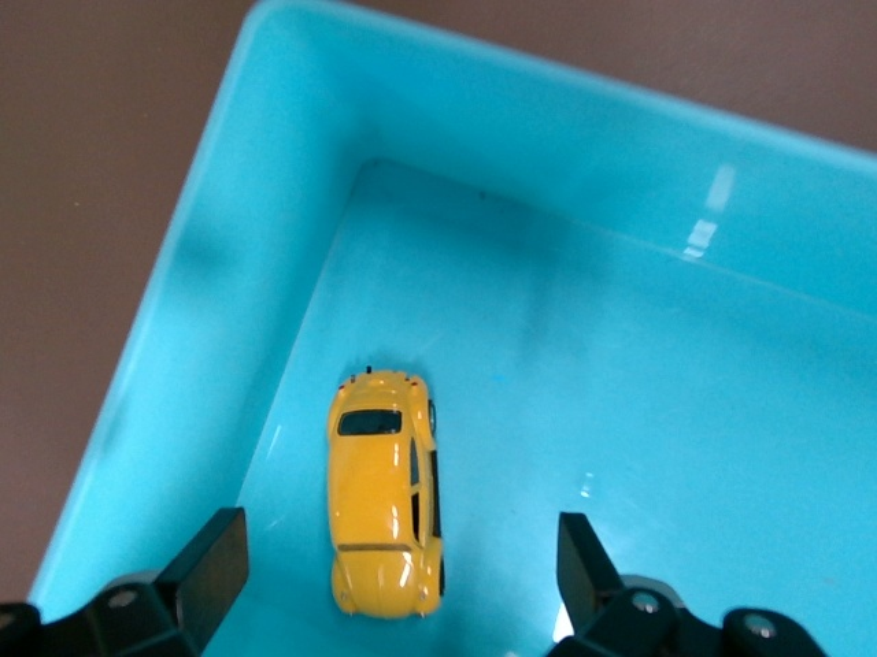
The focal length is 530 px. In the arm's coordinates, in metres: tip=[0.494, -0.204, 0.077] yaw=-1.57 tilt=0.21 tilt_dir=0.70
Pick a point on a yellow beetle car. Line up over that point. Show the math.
Yellow beetle car: pixel (385, 520)
Spot straight below the gripper: (435, 477)
Gap right in the image ≈ -0.018 m
Gap up in the image ≈ -0.013 m
Image right, in the arm's axes = (cos(yaw), sin(yaw)) = (cos(-1.57), sin(-1.57)) = (0.001, -1.000)
Image up, in the arm's axes = (-sin(yaw), cos(yaw)) = (1.000, 0.001)
Move = gap right * image right + gap up * image up = -0.018 * (0.001, -1.000) + (-0.013) * (1.000, 0.001) = (-0.013, 0.018) m
Goal = tip + move = (0.494, -0.204) + (-0.013, 0.018) = (0.481, -0.186) m
Distance to move = sqrt((-0.013)^2 + 0.018^2) = 0.022 m
Already lined up (within 0.02 m)? 0.022 >= 0.02, so no
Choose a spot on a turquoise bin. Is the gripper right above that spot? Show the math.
Turquoise bin: pixel (622, 277)
Spot straight below the gripper: (435, 477)
Gap right in the image ≈ 0.083 m
Gap up in the image ≈ 0.085 m
Image right, in the arm's axes = (cos(yaw), sin(yaw)) = (cos(-1.57), sin(-1.57)) = (0.001, -1.000)
Image up, in the arm's axes = (-sin(yaw), cos(yaw)) = (1.000, 0.001)
Move = gap right * image right + gap up * image up = 0.083 * (0.001, -1.000) + 0.085 * (1.000, 0.001) = (0.085, -0.083) m
Goal = tip + move = (0.494, -0.204) + (0.085, -0.083) = (0.579, -0.287) m
Distance to move = sqrt(0.085^2 + (-0.083)^2) = 0.119 m
Lined up (within 0.02 m)? 0.119 >= 0.02, so no
